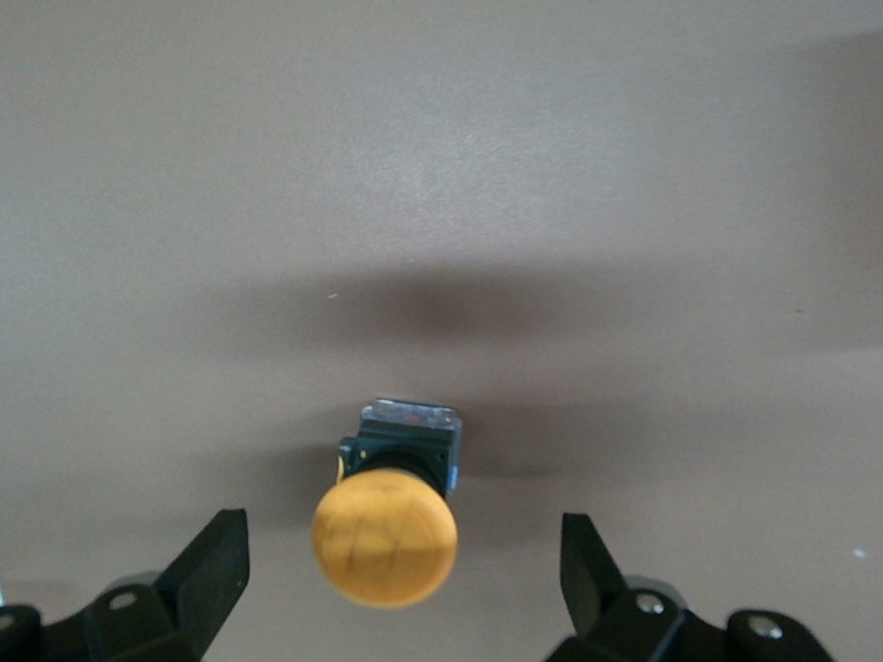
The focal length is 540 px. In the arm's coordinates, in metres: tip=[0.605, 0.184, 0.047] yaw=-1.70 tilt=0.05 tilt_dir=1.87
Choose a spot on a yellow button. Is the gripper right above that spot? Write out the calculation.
Yellow button: pixel (384, 530)
Spot straight below the gripper: (409, 527)
Offset right in the picture ≈ -0.004 m
Offset up in the picture ≈ 0.013 m
Picture right, in the arm's axes = (cos(yaw), sin(yaw)) = (cos(-1.70), sin(-1.70)) = (-0.129, -0.992)
Picture up, in the arm's axes = (-sin(yaw), cos(yaw)) = (0.992, -0.129)
Move = offset right × picture right + offset up × picture up = -0.004 × (-0.129, -0.992) + 0.013 × (0.992, -0.129) = (0.013, 0.002) m
Goal = tip + move = (0.605, 0.184) + (0.013, 0.002) = (0.618, 0.186) m
Length of the move = √(0.013² + 0.002²) = 0.013 m
Lined up (within 0.02 m)? 0.013 < 0.02, so yes
